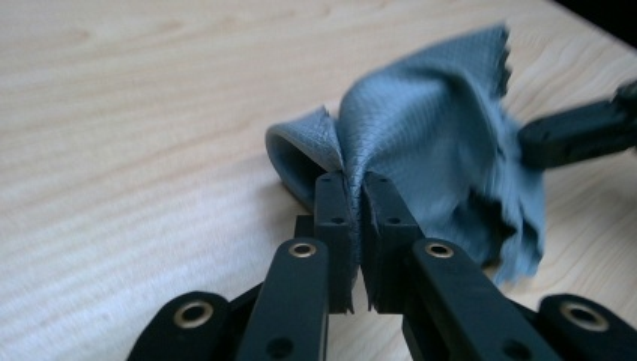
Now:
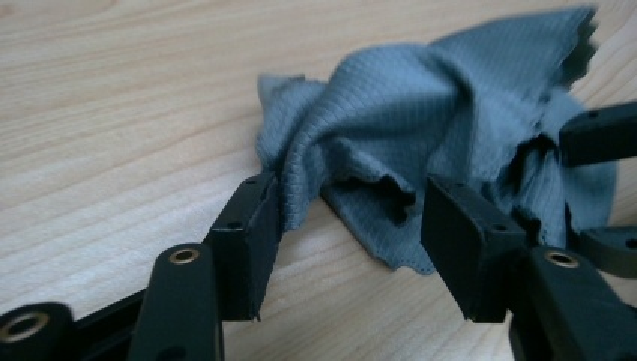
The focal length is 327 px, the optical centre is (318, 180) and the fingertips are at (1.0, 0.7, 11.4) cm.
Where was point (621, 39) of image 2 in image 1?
[536, 69]
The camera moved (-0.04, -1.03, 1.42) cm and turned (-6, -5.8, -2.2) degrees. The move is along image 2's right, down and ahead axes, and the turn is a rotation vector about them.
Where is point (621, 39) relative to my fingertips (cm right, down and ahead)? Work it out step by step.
Same point in image 1: (536, 69)
Lens distortion: small, but the shift is too small to rely on once the turn is undone
Depth ~ 23.5 cm
Right of the camera = (x - centre x) * depth / focal length = (621 - 318) * 23.5 / 327 = 21.8 cm
Down from the camera = (y - centre y) * depth / focal length = (39 - 180) * 23.5 / 327 = -10.1 cm
Offset = (right, down, depth) - fingertips = (21.8, -10.1, 23.5) - (1.0, 0.7, 11.4) = (20.8, -10.8, 12.1) cm
Between the fingers? no
